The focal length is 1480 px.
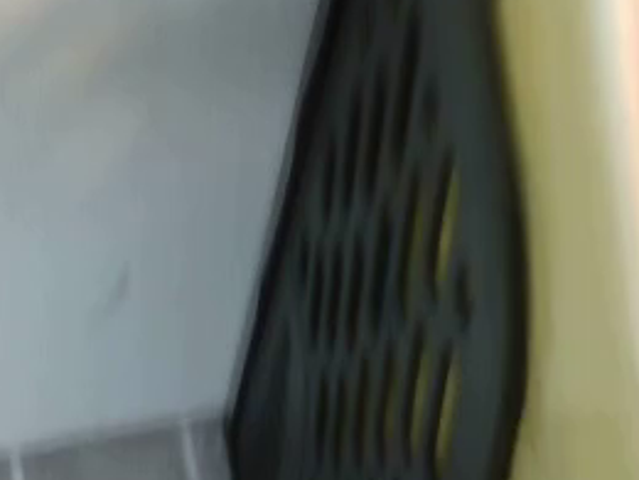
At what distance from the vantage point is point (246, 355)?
392mm

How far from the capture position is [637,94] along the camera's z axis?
14.1 cm

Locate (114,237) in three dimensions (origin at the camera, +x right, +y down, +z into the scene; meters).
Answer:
(-0.044, -0.001, 0.319)

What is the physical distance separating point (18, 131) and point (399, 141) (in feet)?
0.281

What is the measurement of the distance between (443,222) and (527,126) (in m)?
0.028

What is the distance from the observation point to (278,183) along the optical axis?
0.313 meters

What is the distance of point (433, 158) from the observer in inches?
7.68

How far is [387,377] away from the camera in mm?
235

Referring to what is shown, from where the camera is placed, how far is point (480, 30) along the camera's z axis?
0.581 feet

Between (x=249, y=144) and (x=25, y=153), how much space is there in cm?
4.6

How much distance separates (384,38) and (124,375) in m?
0.197

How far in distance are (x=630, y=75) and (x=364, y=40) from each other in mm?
93

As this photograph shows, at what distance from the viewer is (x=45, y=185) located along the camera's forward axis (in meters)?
0.290

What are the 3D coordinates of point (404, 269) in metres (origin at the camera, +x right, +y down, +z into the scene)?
(0.012, 0.004, 0.218)

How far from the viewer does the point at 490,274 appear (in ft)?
0.568

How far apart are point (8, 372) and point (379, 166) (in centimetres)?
17.4

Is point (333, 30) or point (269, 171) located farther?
point (269, 171)

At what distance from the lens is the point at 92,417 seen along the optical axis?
417mm

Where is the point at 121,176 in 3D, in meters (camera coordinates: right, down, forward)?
(-0.040, -0.013, 0.295)
